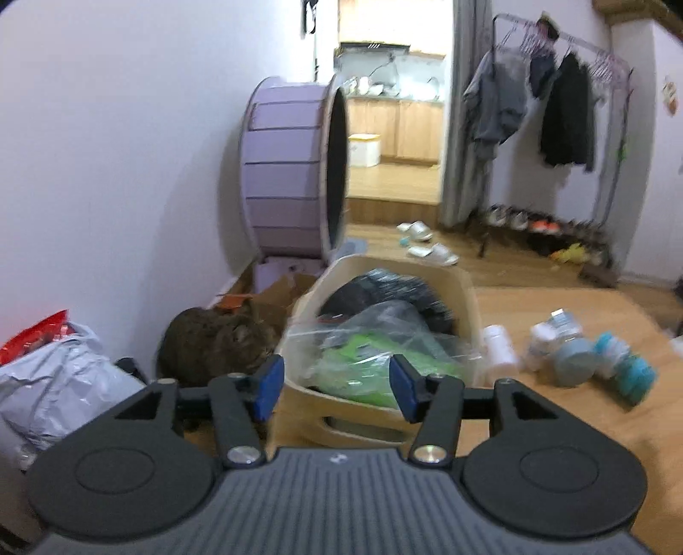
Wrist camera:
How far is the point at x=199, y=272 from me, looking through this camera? Approximately 98.5 centimetres.
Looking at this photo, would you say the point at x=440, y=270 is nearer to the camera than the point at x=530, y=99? Yes.
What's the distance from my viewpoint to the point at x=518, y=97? Approximately 128.3 centimetres.
